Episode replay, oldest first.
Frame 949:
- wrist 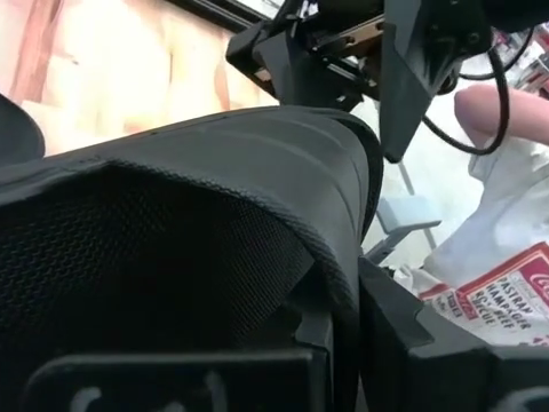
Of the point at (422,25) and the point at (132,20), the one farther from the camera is the point at (132,20).
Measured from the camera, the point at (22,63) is 15.8 inches away.
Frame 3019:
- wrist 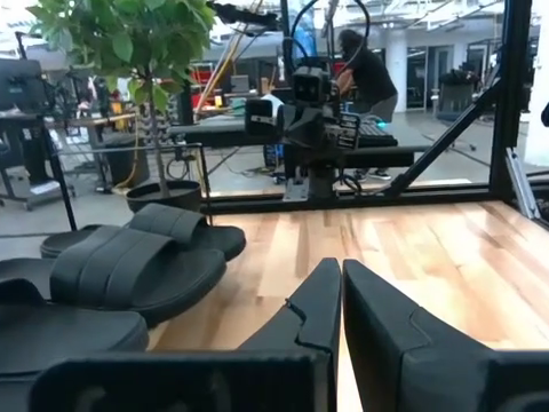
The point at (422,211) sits 27.9 inches from the camera.
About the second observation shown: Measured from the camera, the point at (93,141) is 184.2 inches away.
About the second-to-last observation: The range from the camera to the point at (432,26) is 6.6 inches.
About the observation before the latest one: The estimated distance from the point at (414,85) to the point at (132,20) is 20.0 inches.
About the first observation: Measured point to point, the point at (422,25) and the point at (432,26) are 0.5 inches apart.
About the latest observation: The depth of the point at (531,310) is 15.3 inches.
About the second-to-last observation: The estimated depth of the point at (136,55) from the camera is 19.8 inches.
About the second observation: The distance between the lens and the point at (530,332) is 14.0 inches.
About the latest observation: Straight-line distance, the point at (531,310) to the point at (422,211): 13.3 inches.
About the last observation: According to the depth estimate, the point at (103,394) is 1.5 inches from the camera.
